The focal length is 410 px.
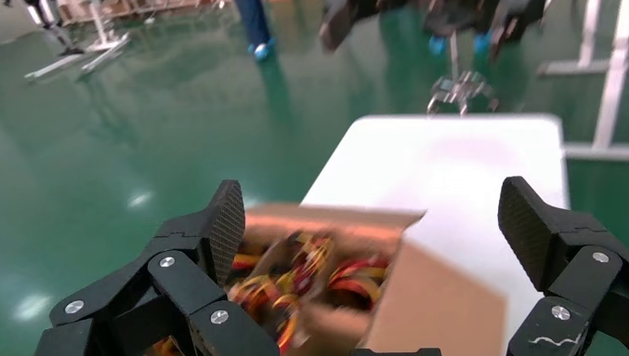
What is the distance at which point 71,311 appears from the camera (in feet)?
0.31

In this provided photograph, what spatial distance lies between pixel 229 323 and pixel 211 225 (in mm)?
47

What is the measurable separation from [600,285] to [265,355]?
77mm

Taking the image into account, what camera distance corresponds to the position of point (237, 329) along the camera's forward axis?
0.09 meters

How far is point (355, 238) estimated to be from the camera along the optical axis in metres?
0.51

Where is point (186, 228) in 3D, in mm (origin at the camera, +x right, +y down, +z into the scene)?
(-39, 15, 127)

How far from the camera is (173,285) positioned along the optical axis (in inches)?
3.92

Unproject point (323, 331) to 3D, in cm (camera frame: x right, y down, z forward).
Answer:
(1.0, 15.6, 41.6)

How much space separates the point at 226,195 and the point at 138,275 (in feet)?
0.14

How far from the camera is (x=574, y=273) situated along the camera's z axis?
0.310 feet

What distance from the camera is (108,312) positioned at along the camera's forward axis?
0.318 ft

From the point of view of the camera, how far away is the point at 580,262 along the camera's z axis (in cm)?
9.8

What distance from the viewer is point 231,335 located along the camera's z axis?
0.274ft

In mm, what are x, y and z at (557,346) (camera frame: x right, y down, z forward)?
(46, 32, 74)

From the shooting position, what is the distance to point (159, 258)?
0.362ft

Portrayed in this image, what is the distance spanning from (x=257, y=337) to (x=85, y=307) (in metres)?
0.04
